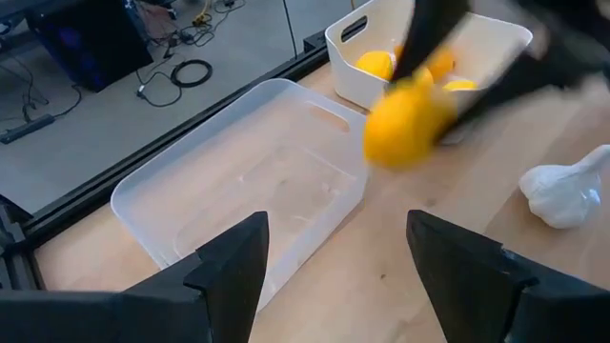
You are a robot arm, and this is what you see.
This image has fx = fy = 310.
Of the garlic bulb and the yellow lemon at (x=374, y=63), how many sit further right in the photo than the yellow lemon: one or none?
one
When laying out callouts, which side of the garlic bulb, right or left, is farther from the gripper?
right
